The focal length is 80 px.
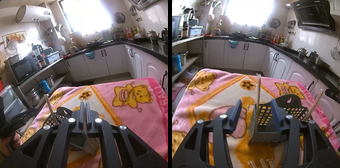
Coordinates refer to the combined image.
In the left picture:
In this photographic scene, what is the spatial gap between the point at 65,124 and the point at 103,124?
38 mm

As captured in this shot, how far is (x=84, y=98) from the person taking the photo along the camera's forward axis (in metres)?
0.47

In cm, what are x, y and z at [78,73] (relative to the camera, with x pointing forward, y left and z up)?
(177.1, 13.5, 23.1)

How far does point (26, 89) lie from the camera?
109.5cm

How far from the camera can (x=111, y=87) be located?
46.5cm

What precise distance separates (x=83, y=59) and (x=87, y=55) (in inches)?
4.22

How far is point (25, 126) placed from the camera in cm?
67.6

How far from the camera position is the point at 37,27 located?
3.940ft

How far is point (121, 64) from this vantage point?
1387 mm

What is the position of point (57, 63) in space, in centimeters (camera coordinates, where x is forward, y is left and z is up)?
(173.3, 62.1, 47.8)

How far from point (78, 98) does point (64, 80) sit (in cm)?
136.0

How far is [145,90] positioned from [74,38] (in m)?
2.02

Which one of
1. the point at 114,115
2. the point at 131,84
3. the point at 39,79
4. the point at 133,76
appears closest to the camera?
the point at 114,115

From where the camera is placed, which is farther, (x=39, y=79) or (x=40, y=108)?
(x=39, y=79)

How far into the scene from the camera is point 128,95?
35.5 cm

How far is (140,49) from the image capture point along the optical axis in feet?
1.70

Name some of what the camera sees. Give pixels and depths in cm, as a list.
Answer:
- basket (59, 116): 25.4 cm
